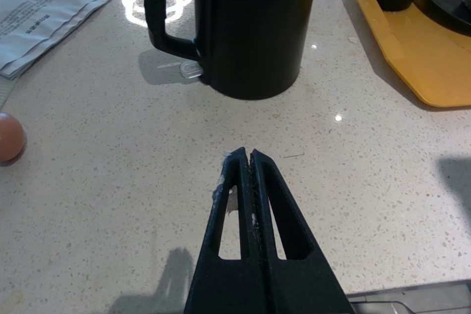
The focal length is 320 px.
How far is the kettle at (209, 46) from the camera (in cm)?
36.5
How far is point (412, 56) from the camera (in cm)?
43.8
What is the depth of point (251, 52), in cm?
34.5
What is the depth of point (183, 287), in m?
0.290
